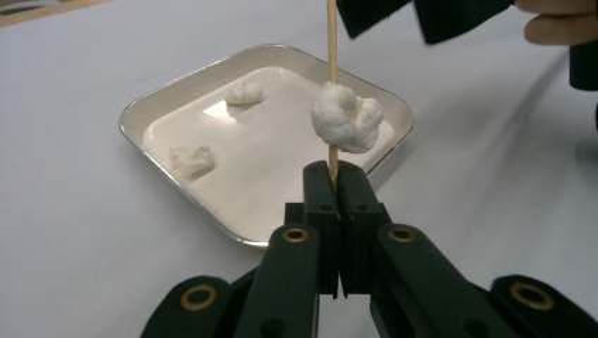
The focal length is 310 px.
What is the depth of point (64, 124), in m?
0.211
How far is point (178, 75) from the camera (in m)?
0.258
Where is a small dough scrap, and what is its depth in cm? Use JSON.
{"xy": [246, 92], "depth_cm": 22.3}
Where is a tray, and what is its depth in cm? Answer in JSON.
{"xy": [264, 144], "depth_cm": 20.2}
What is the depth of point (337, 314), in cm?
13.4
